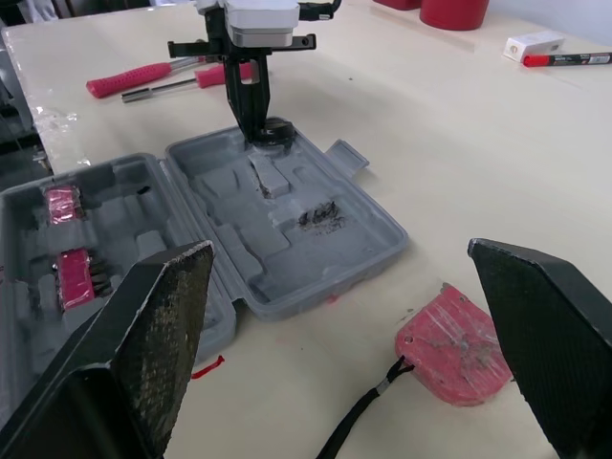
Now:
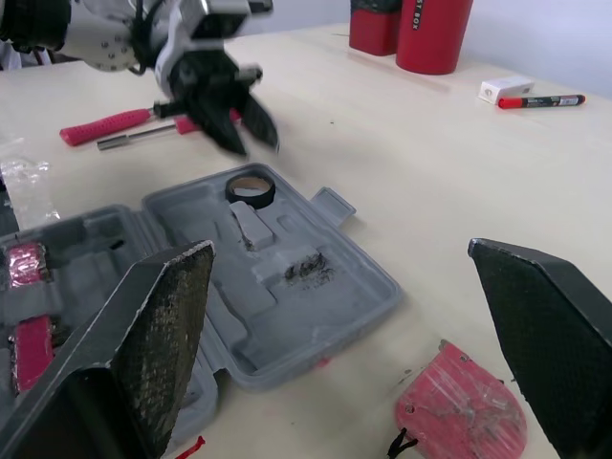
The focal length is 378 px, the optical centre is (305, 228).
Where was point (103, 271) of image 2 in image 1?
[132, 212]
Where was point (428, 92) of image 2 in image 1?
[451, 48]
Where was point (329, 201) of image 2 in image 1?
[343, 153]
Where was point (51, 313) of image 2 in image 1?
[87, 247]
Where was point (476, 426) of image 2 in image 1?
[468, 356]
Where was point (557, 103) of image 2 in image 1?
[587, 61]
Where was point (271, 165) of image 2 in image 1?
[288, 120]
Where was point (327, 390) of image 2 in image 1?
[334, 322]
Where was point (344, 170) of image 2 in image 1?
[360, 126]
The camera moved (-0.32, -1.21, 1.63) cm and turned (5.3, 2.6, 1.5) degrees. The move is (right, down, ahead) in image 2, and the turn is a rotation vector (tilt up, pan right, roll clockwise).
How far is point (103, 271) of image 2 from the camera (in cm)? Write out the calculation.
Same point in image 1: (132, 212)
Lens distortion: small
Corrected for the turn = (132, 212) rotated by (-5.3, -2.6, -1.5) degrees = (111, 252)
Disparity in y = 252 − 271 = -19 px
Pixels from centre = 252 − 228 = 24 px
Depth = (focal length × move down − pixels from centre × move ahead) ÷ disparity = (378 × (-1.21) − 24 × 1.63) ÷ (-19) = (-457.38 − 39.12) ÷ (-19) = -496.5 ÷ (-19) = 26.1 cm
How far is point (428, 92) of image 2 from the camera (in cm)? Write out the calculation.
Same point in image 1: (451, 48)
Lens distortion: small
Corrected for the turn = (451, 48) rotated by (-5.3, -2.6, -1.5) degrees = (422, 88)
Disparity in x = 422 − 428 = -6 px, too small to triangulate
Depth by eye ≈ 59.6 cm
